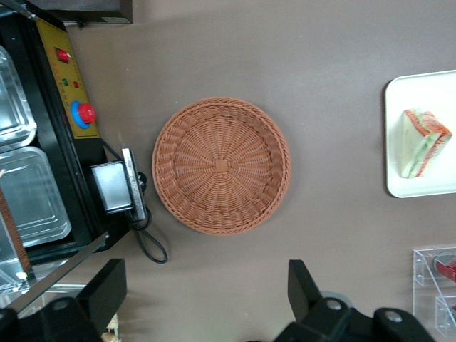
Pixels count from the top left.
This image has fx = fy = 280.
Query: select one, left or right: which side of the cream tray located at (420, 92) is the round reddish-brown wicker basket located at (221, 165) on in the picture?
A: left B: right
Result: A
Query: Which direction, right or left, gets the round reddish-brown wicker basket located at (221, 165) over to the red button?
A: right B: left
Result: B
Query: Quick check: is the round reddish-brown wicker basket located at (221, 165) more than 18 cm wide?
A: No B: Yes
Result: B
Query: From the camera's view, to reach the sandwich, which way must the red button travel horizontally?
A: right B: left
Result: A
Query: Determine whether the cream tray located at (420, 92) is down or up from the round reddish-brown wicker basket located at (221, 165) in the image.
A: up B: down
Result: A
